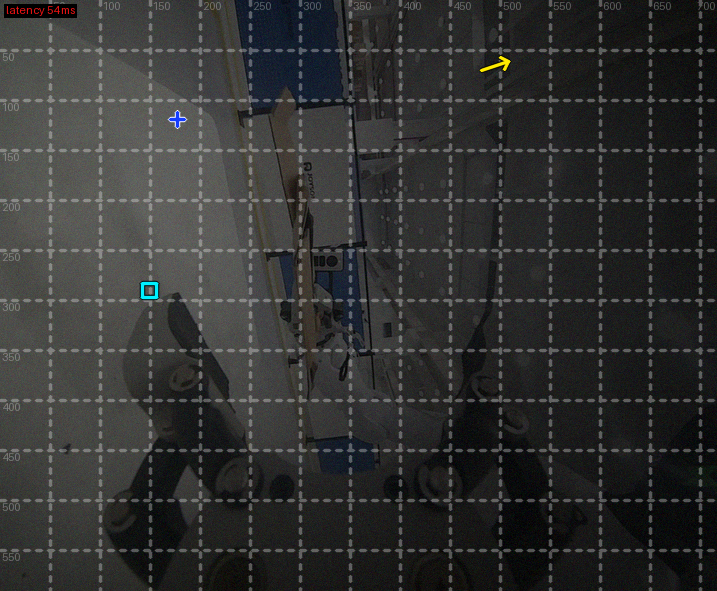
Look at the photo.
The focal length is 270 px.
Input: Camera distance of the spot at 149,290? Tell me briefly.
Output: The camera is 1.0 feet from the spot at 149,290.
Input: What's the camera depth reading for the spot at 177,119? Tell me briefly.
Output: Approximately 1.3 feet.
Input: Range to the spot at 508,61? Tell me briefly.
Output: Approximately 12.5 feet.
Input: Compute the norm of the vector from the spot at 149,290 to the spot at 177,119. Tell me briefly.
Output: That's roughly 0.9 feet.
